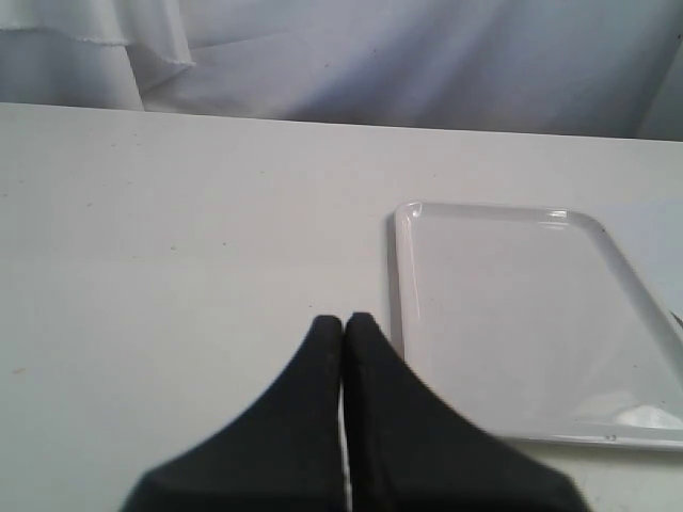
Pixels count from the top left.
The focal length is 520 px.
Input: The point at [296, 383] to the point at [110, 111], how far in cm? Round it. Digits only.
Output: 70
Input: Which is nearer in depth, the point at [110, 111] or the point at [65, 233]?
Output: point at [65, 233]
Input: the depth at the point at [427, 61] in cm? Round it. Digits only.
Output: 81
